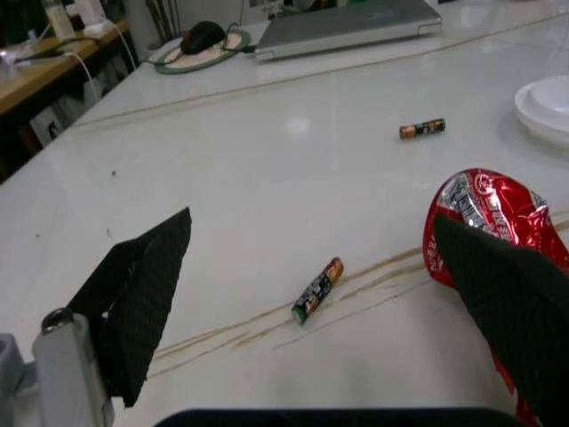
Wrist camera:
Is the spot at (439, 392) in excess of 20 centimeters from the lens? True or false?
false
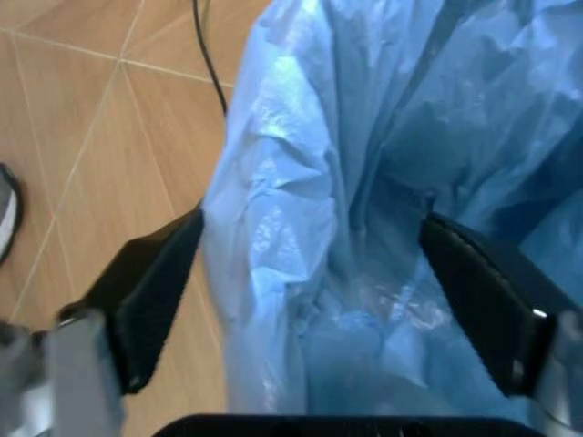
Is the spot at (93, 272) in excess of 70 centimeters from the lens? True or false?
false
